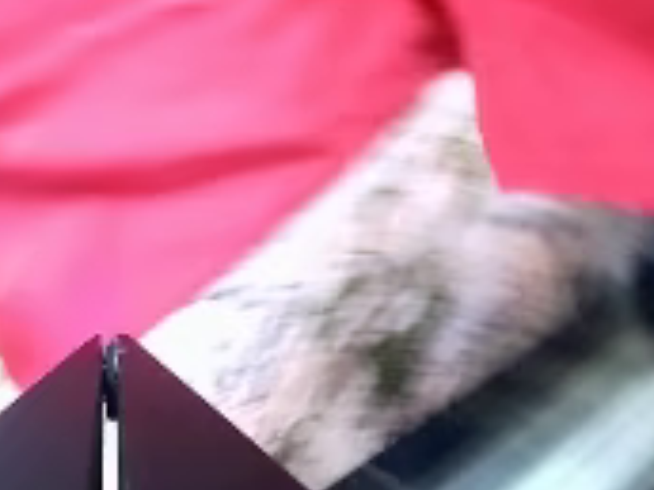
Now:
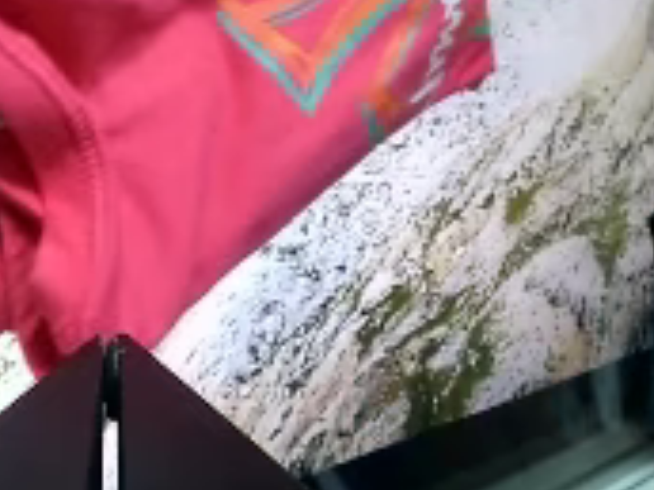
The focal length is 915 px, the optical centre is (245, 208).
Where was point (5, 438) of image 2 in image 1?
on the gripper
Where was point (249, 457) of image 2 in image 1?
on the gripper
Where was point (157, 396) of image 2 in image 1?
on the gripper
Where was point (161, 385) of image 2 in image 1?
on the gripper
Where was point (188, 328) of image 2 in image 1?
hidden
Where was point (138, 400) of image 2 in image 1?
on the gripper
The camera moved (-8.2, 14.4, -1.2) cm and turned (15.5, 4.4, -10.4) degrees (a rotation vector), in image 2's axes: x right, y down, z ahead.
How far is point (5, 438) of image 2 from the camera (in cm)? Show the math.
In image 1: it moves with the camera, so can't triangulate
Depth ≈ 11.6 cm
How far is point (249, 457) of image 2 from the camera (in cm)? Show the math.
In image 1: it moves with the camera, so can't triangulate
Depth ≈ 11.4 cm
